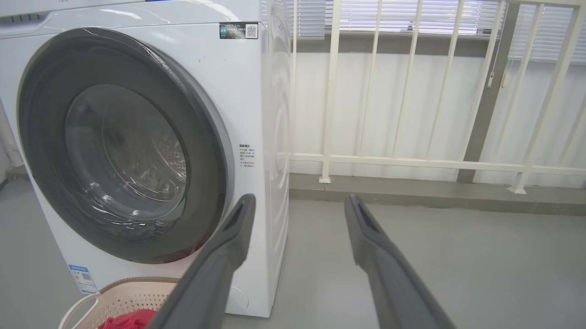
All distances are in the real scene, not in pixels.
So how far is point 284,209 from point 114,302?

around 56.0 cm

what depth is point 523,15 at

around 105.6 cm

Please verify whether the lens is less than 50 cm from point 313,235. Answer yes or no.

no

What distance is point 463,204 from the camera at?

around 127.2 cm

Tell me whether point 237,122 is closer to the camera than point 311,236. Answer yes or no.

yes

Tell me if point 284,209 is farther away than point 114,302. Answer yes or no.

yes

